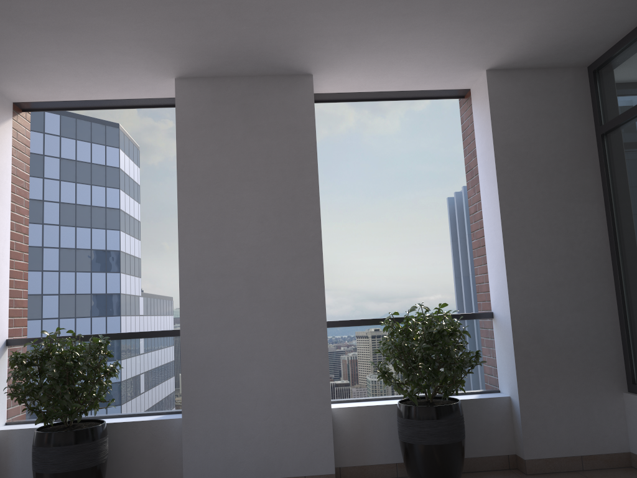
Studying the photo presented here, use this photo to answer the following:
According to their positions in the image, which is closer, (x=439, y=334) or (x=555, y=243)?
(x=439, y=334)

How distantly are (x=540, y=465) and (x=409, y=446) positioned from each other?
1.00m

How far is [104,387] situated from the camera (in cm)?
346

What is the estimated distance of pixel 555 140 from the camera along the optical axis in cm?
409

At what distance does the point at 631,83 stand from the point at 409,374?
8.05ft

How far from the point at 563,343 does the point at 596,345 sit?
243 millimetres

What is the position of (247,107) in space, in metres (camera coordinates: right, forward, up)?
(-0.51, 3.99, 0.95)

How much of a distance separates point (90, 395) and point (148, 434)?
0.52 meters

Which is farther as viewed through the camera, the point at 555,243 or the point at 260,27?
the point at 555,243

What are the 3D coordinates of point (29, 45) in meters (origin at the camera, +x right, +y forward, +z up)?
(-1.79, 3.41, 1.19)

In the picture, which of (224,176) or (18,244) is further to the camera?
(18,244)

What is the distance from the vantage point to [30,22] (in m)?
3.16

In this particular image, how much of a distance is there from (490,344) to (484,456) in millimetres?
807

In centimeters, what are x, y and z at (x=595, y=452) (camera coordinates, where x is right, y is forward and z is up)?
(190, 380, -147)

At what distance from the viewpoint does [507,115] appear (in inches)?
161

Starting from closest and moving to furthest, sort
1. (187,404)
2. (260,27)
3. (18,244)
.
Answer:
(260,27) < (187,404) < (18,244)

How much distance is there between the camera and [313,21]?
3311mm

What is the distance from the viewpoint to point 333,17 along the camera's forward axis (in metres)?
3.28

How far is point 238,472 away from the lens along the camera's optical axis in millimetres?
3646

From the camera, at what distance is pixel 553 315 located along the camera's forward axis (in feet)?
12.8

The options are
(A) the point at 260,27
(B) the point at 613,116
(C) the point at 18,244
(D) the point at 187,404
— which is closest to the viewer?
(A) the point at 260,27

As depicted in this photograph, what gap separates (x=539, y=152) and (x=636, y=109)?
2.22 feet

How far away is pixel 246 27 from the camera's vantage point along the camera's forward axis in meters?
3.34
